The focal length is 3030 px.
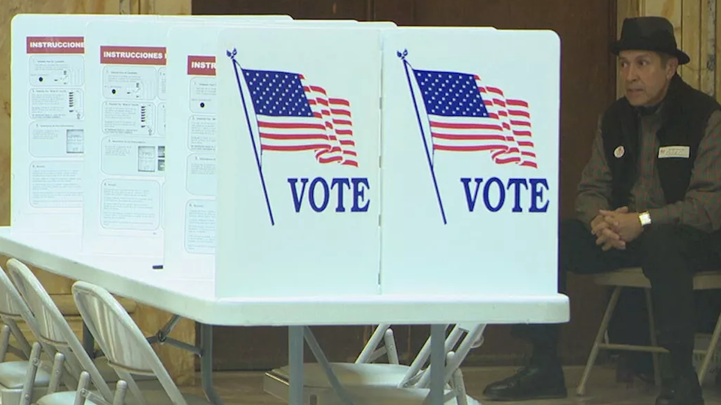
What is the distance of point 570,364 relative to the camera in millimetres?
16194

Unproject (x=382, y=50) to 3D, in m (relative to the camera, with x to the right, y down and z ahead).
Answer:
(0.04, -0.29, 5.67)

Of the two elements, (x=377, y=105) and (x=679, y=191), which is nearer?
(x=377, y=105)

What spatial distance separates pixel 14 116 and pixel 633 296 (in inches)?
245

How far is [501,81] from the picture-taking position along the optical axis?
18.9 feet

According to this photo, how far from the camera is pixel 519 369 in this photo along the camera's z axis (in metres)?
14.2

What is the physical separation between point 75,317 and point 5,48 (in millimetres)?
1271

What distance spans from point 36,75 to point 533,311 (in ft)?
11.3

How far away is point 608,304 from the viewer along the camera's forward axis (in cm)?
1466

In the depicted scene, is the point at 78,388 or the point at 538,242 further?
the point at 78,388

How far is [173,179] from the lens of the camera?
6.54 m

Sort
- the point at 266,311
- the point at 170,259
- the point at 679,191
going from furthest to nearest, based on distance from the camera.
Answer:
the point at 679,191 → the point at 170,259 → the point at 266,311

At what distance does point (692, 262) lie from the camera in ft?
43.7

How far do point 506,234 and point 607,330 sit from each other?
9.34m

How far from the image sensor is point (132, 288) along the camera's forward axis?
660 centimetres

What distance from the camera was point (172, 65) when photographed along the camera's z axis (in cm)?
657

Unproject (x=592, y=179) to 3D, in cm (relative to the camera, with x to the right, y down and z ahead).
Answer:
(108, -11, 1417)

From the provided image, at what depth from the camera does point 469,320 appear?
225 inches

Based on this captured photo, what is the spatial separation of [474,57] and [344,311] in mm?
554

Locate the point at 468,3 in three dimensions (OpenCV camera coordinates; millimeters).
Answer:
(561, -1034, 15696)

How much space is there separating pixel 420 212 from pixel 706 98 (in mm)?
8230

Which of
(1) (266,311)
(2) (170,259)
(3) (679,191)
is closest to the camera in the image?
(1) (266,311)
